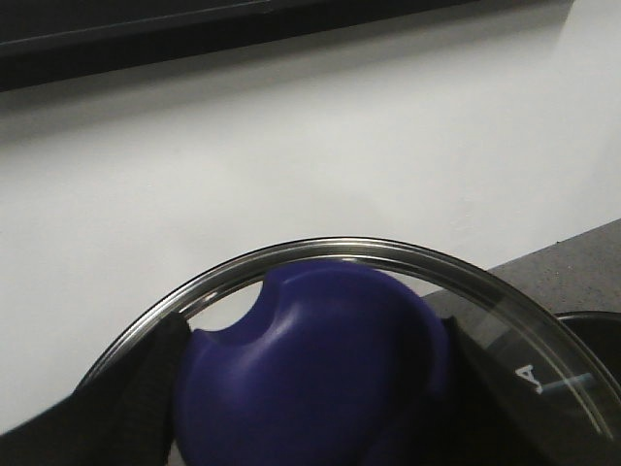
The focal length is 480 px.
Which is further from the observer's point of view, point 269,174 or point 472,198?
point 472,198

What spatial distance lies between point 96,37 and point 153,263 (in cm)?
18.5

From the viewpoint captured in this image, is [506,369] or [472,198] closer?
[506,369]

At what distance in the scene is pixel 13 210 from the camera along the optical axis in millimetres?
313

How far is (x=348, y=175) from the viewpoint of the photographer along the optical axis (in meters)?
0.41

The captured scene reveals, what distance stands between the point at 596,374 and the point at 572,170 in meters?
0.42

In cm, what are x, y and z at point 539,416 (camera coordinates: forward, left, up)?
(7.4, -3.5, -3.1)

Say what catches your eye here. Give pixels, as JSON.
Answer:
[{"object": "glass lid", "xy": [388, 254]}]

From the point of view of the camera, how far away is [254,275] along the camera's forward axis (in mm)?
185

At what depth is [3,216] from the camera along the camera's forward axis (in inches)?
12.27

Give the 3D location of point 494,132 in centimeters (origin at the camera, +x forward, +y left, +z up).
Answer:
(45.4, -17.3, 7.7)

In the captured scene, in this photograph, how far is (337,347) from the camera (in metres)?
0.11

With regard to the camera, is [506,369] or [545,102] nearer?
[506,369]

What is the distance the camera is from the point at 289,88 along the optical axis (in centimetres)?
35.4

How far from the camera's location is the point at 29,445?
0.211 feet

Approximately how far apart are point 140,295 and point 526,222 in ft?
1.34

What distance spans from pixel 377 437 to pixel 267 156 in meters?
0.29

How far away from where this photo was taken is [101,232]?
34.4 cm
